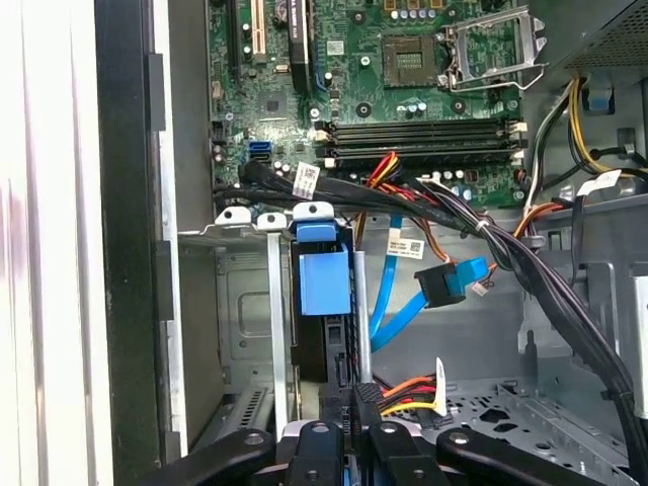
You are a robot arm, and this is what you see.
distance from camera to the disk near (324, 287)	6.8 in.
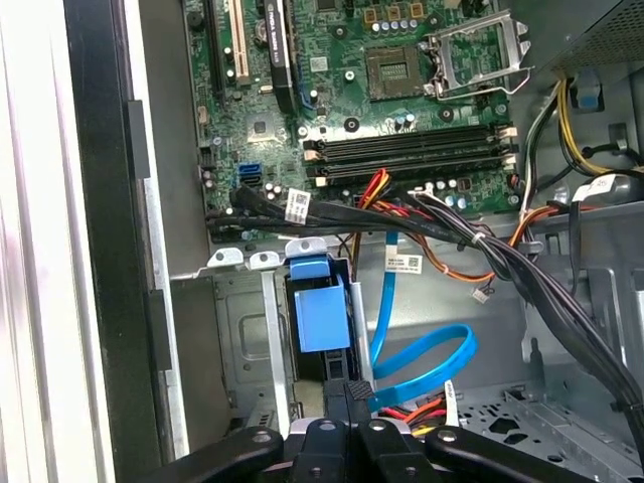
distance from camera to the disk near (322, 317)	6.6 in.
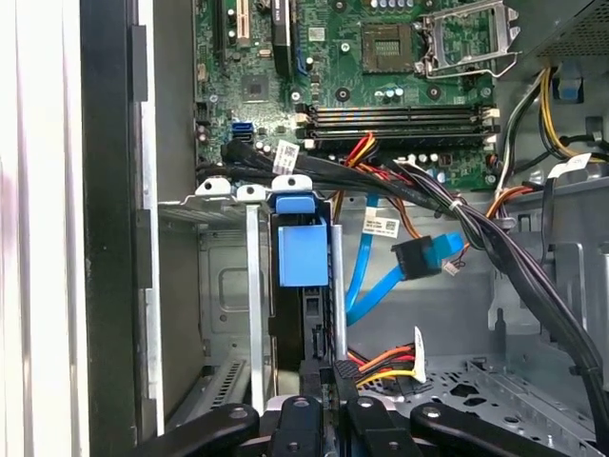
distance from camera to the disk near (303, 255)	6.5 in.
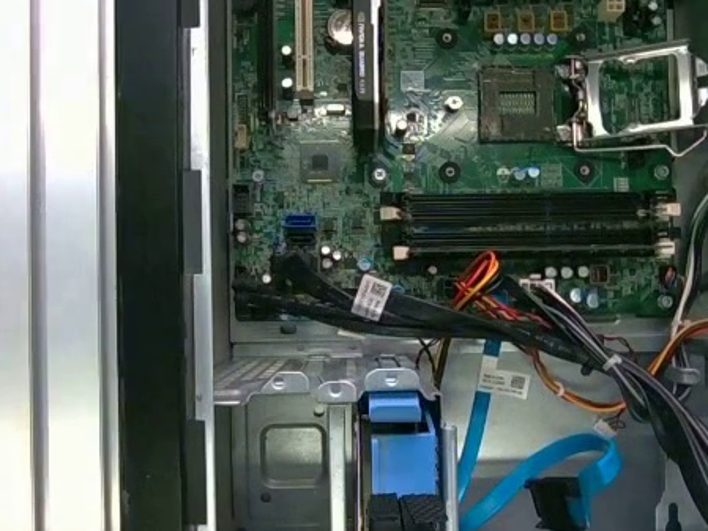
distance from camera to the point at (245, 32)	13.7 in.
